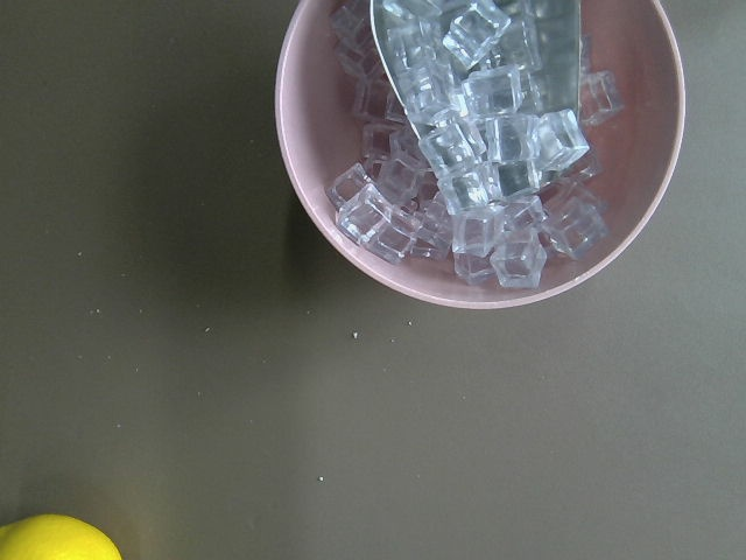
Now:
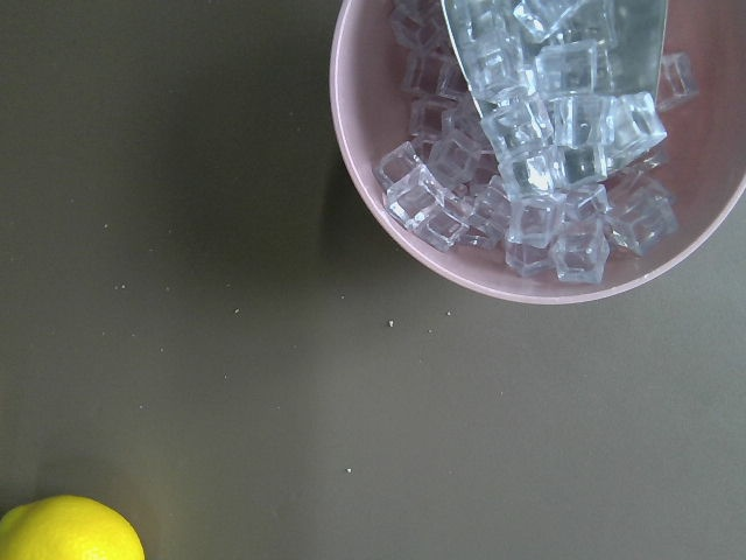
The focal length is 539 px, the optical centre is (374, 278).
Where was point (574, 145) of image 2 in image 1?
[502, 160]
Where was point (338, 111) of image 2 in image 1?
[285, 138]
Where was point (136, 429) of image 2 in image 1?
[115, 448]
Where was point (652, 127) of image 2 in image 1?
[575, 141]
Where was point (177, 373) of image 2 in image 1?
[152, 392]
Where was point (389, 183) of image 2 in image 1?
[342, 202]
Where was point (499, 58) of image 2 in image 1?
[428, 85]
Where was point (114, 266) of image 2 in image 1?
[89, 292]
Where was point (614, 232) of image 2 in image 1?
[552, 240]
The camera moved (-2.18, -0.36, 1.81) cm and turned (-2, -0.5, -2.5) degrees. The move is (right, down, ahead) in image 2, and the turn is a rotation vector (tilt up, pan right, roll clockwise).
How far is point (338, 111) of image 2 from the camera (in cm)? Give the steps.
Match in image 1: (285, 138)
Lens distortion: small
Corrected for the turn = (285, 138) rotated by (2, 0.5, 2.5) degrees = (296, 114)
Parallax in x = 296 - 338 = -42 px
Pixels from centre = 296 - 374 = -78 px
Depth = (focal length * move right - pixels from centre * move ahead) / parallax = (539 * (-2.18) - (-78) * 1.81) / (-42) = (-1175.02 - (-141.18)) / (-42) = -1033.84 / (-42) = 24.6 cm
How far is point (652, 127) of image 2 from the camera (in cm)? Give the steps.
Match in image 1: (575, 141)
Lens distortion: small
Corrected for the turn = (575, 141) rotated by (2, 0.5, 2.5) degrees = (589, 129)
Parallax in x = 589 - 652 = -63 px
Pixels from centre = 589 - 374 = 215 px
Depth = (focal length * move right - pixels from centre * move ahead) / parallax = (539 * (-2.18) - 215 * 1.81) / (-63) = (-1175.02 - 389.15) / (-63) = -1564.17 / (-63) = 24.8 cm
